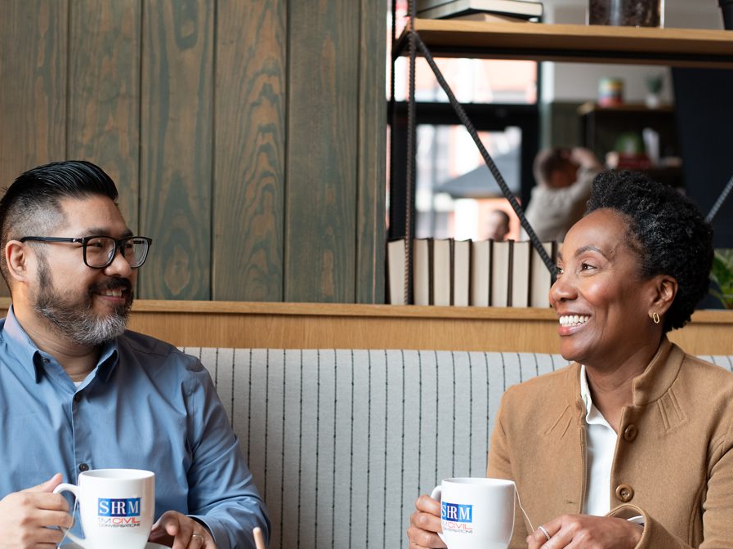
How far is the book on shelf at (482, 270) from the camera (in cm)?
224.2
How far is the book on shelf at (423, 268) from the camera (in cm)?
223.2
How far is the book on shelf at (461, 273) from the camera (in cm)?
223.4
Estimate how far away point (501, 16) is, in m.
2.232
